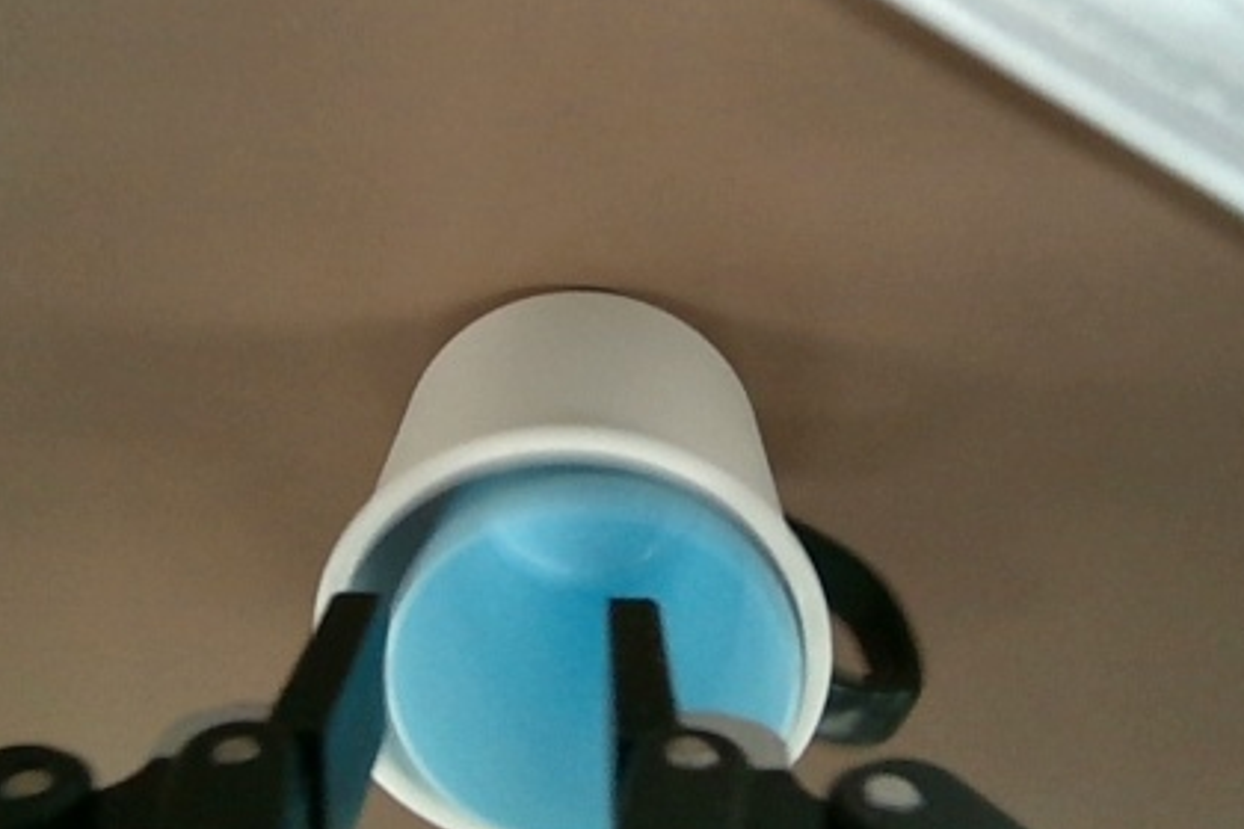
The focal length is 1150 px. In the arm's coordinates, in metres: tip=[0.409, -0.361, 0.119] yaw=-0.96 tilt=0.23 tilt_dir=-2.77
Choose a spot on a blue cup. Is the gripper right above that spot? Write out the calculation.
Blue cup: at (510, 558)
Spot straight below the gripper: (518, 536)
Error right in the picture ~ -0.002 m
Error up in the picture ~ -0.007 m
Picture right, in the arm's axes = (cos(yaw), sin(yaw)) = (cos(-0.96), sin(-0.96)) = (0.574, -0.819)
Picture up, in the arm's axes = (-sin(yaw), cos(yaw)) = (0.819, 0.574)
Move = error right * picture right + error up * picture up = -0.002 * (0.574, -0.819) + (-0.007) * (0.819, 0.574) = (-0.007, -0.002) m
Goal = tip + move = (0.409, -0.361) + (-0.007, -0.002) = (0.402, -0.363) m
Distance to move = sqrt((-0.007)**2 + (-0.002)**2) = 0.007 m
Lined up (within 0.02 m)? 0.007 < 0.02, so yes
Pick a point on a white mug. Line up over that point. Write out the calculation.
White mug: at (573, 380)
Spot straight below the gripper: (518, 536)
Error right in the picture ~ 0.009 m
Error up in the picture ~ 0.019 m
Picture right, in the arm's axes = (cos(yaw), sin(yaw)) = (cos(-0.96), sin(-0.96)) = (0.574, -0.819)
Picture up, in the arm's axes = (-sin(yaw), cos(yaw)) = (0.819, 0.574)
Move = error right * picture right + error up * picture up = 0.009 * (0.574, -0.819) + 0.019 * (0.819, 0.574) = (0.021, 0.004) m
Goal = tip + move = (0.409, -0.361) + (0.021, 0.004) = (0.430, -0.357) m
Distance to move = sqrt(0.021**2 + 0.004**2) = 0.021 m
Already lined up (within 0.02 m)? 0.021 >= 0.02, so no
